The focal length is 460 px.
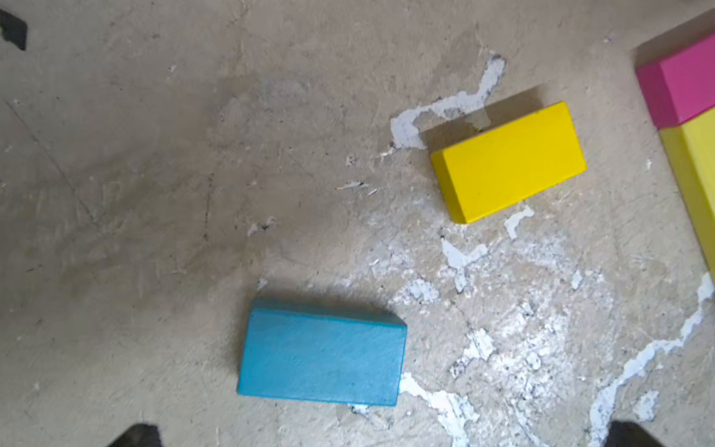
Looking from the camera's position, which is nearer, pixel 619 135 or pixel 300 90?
pixel 300 90

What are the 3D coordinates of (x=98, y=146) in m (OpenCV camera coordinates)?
(-0.092, -0.027, 0.171)

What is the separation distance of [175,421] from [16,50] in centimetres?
13.6

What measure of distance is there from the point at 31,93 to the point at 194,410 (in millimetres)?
121

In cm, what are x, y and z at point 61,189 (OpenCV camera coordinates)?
(-10.3, -1.2, 17.0)

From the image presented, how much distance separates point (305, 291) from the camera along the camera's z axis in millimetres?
186

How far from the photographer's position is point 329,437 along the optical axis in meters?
0.190

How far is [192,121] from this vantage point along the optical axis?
17.6 cm

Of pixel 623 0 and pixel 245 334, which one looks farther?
pixel 623 0

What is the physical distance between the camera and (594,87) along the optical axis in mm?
205

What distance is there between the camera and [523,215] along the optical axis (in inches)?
7.91

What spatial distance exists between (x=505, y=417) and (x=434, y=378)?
0.038 m

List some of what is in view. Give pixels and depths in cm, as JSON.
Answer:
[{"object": "teal block", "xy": [320, 353], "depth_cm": 17.3}]

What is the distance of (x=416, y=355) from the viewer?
0.638ft

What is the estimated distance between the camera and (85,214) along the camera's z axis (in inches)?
6.74

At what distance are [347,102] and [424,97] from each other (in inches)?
1.30

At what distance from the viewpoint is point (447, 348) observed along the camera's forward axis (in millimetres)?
197

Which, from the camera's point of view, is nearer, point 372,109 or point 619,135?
point 372,109
